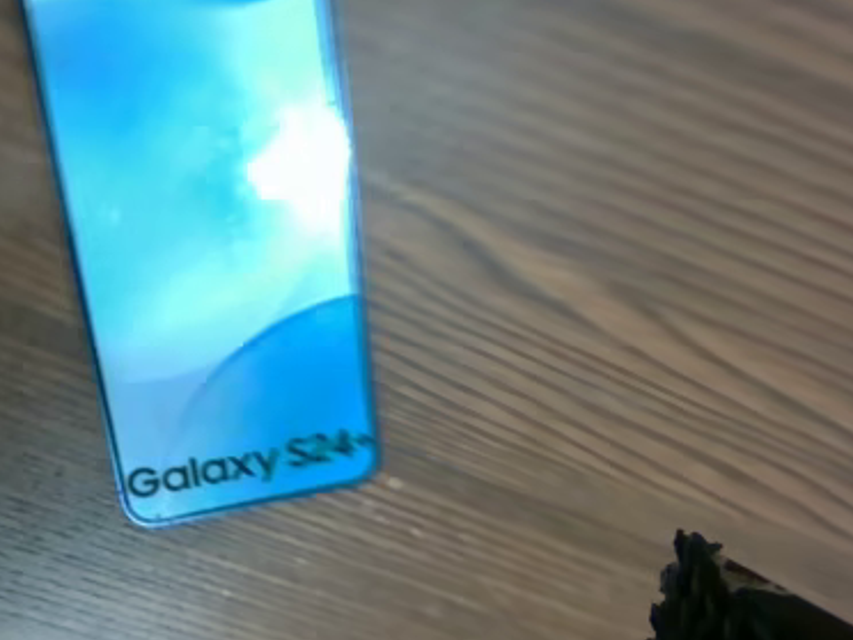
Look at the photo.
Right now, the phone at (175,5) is 5.8 inches from the gripper tips.
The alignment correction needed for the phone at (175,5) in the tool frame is 1.4 inches left and 2.4 inches up.
